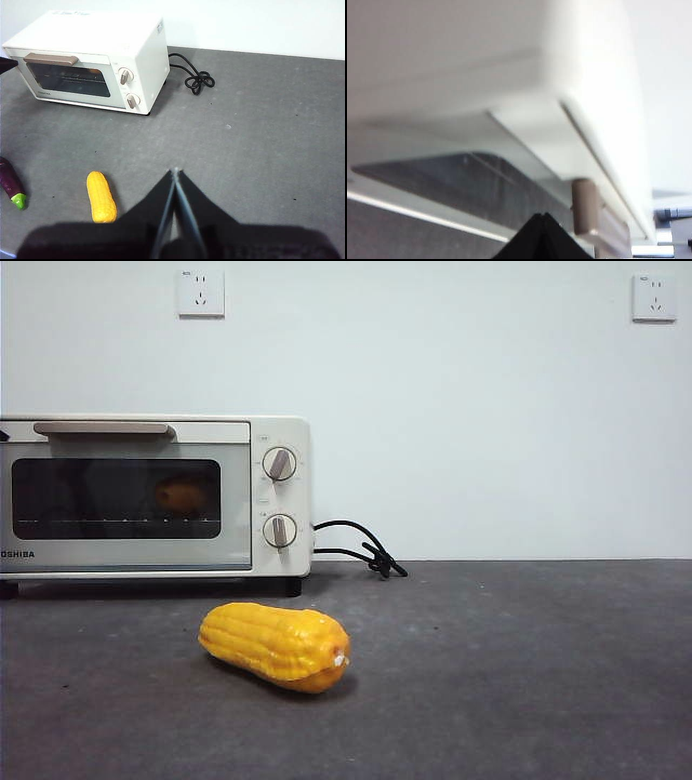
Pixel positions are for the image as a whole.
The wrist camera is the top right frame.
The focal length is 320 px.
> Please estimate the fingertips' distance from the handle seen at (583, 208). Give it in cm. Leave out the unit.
3.7
